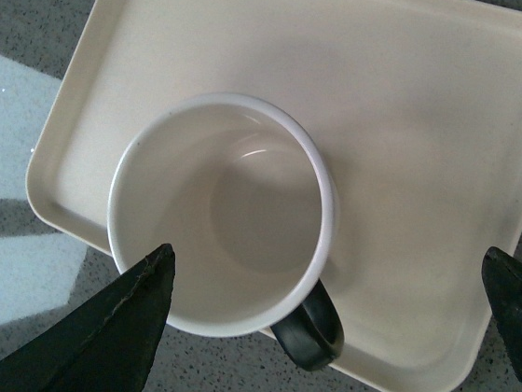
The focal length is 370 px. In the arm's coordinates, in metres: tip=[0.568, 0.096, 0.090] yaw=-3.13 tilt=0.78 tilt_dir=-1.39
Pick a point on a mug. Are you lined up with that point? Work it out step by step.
Mug: pixel (225, 180)
Going straight down, the gripper lands at: (344, 262)
Offset right in the picture ≈ -0.073 m
Offset up in the picture ≈ 0.049 m
Picture right, in the arm's axes = (cos(yaw), sin(yaw)) = (cos(-3.13), sin(-3.13)) = (-1.000, -0.012)
Picture up, in the arm's axes = (-sin(yaw), cos(yaw)) = (0.012, -1.000)
Move = offset right * picture right + offset up * picture up = -0.073 * (-1.000, -0.012) + 0.049 * (0.012, -1.000) = (0.074, -0.048) m
New position = tip + move = (0.568, 0.096) + (0.074, -0.048) = (0.642, 0.048) m
Length of the move = sqrt(0.074^2 + (-0.048)^2) = 0.088 m
Lined up (within 0.02 m)? 0.088 >= 0.02, so no
